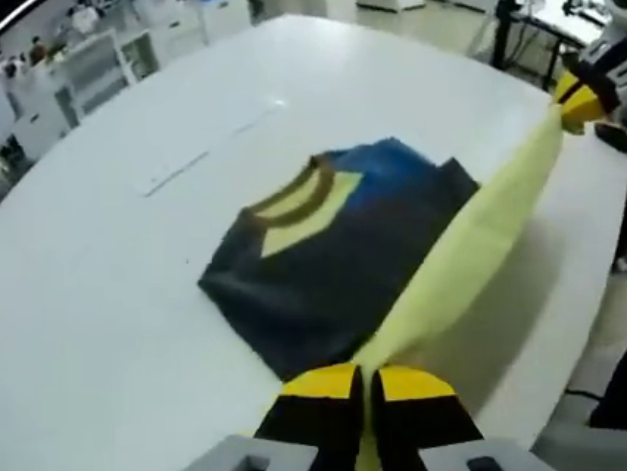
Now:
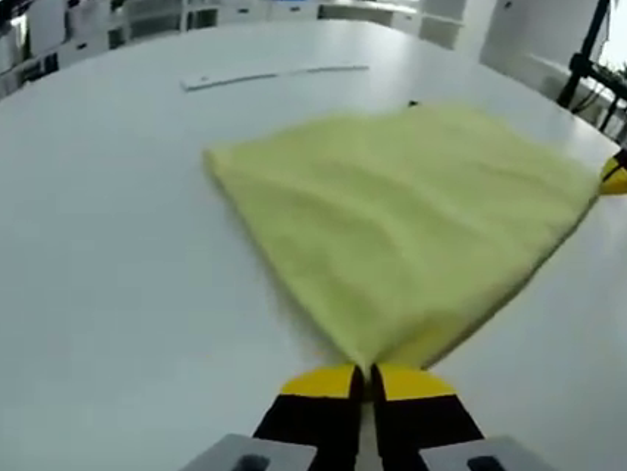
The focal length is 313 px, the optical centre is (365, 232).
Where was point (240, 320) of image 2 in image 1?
[233, 389]
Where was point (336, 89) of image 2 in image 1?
[256, 156]
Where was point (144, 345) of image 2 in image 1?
[194, 414]
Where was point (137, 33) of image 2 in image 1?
[81, 85]
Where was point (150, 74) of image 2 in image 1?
[109, 175]
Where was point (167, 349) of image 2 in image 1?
[205, 413]
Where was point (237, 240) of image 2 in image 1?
[218, 342]
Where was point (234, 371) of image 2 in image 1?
[238, 416]
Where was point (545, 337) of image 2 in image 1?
hidden
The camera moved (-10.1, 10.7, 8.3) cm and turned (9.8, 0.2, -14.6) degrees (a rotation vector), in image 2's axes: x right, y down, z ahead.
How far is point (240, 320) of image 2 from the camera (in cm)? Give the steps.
Same point in image 1: (233, 389)
Lens distortion: too large to triangulate
Depth ≈ 13.3 cm
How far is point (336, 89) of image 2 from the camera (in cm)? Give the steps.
Same point in image 1: (256, 156)
Lens distortion: too large to triangulate
Depth ≈ 36.5 cm
